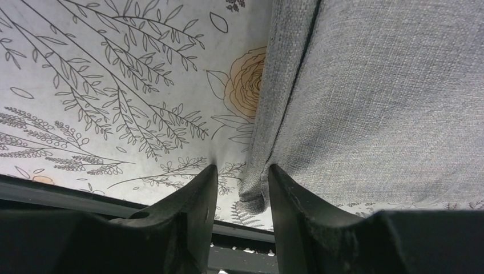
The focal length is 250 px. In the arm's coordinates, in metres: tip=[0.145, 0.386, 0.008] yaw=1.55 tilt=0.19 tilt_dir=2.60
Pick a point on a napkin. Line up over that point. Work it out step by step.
Napkin: pixel (376, 85)
Where the gripper would land: (242, 168)
Error right in the image ~ 0.064 m
Error up in the image ~ 0.054 m
Image right, in the arm's axes = (cos(yaw), sin(yaw)) = (cos(1.55), sin(1.55)) = (0.021, 1.000)
Image up, in the arm's axes = (-sin(yaw), cos(yaw)) = (-1.000, 0.021)
Move = error right * image right + error up * image up = 0.064 * (0.021, 1.000) + 0.054 * (-1.000, 0.021) = (-0.053, 0.065) m
Goal = tip + move = (0.145, 0.386) + (-0.053, 0.065) = (0.092, 0.451) m
Distance to move = sqrt((-0.053)**2 + 0.065**2) = 0.084 m
Lined up already (within 0.02 m)? 0.084 >= 0.02, so no
